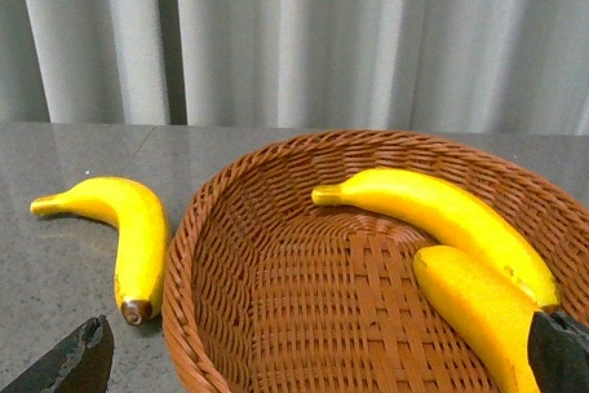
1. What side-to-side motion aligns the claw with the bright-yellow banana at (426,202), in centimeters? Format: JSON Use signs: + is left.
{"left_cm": -11.3}
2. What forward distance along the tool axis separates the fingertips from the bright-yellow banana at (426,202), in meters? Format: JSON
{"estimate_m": 0.260}
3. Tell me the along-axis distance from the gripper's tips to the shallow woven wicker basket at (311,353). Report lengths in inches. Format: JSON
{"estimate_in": 5.4}
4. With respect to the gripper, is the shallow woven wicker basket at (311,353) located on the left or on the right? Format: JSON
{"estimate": "right"}
